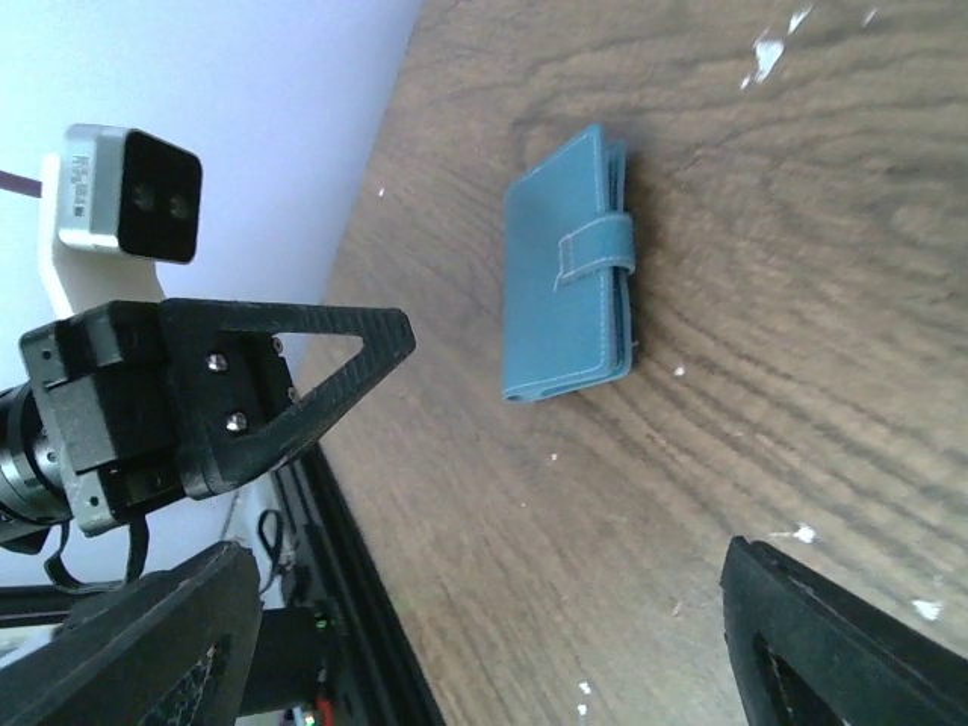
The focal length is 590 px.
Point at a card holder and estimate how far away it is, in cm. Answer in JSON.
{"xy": [569, 242], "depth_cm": 24.2}
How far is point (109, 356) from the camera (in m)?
0.17
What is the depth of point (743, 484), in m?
0.19
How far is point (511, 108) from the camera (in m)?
0.34
